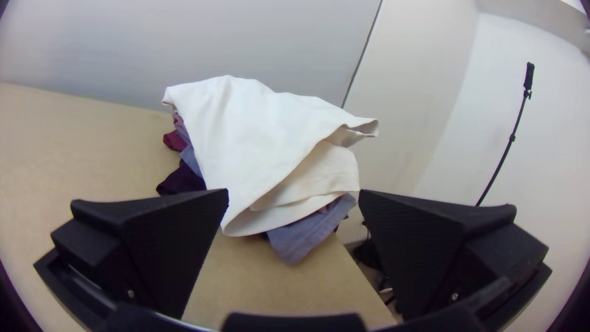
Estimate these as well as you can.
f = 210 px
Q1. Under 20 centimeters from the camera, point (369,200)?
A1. yes

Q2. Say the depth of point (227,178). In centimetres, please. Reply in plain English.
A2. 20.4 centimeters, roughly.

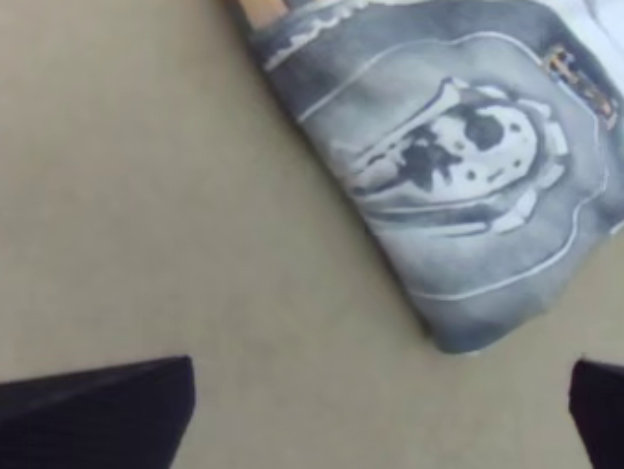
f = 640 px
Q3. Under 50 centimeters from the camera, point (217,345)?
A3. yes

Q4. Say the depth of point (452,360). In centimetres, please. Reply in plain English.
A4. 25.4 centimeters, roughly.

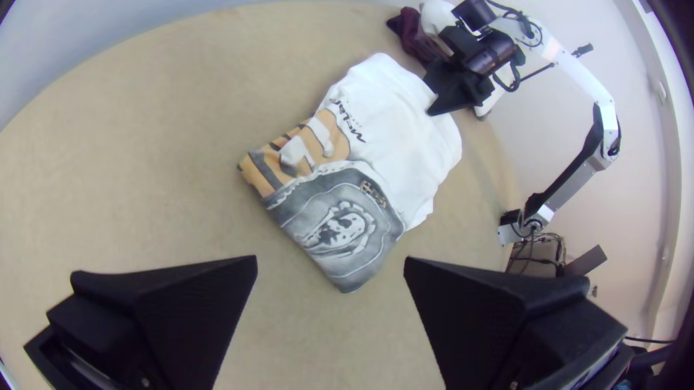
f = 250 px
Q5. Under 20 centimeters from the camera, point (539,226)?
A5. no

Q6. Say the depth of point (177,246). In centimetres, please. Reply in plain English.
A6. 20.8 centimeters, roughly.

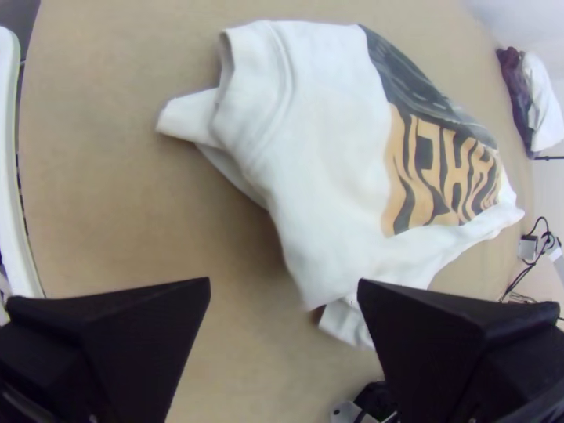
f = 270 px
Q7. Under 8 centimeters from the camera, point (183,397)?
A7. no

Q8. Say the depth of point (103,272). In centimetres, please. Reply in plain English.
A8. 14.5 centimeters, roughly.

